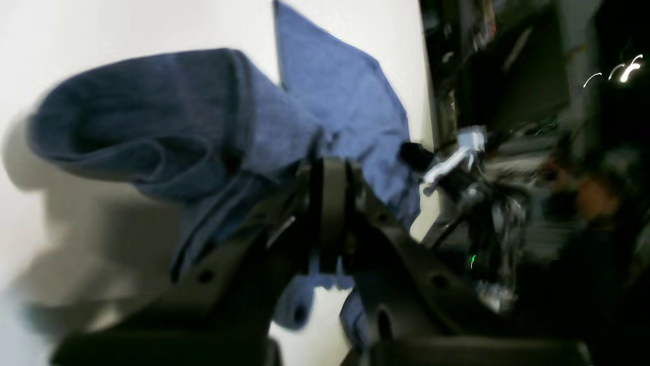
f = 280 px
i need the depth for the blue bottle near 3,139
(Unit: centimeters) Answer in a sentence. I can't tell, because I don't see any blue bottle.
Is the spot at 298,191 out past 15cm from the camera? No.
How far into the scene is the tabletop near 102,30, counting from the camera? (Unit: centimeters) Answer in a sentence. The tabletop near 102,30 lies at roughly 16cm from the camera.
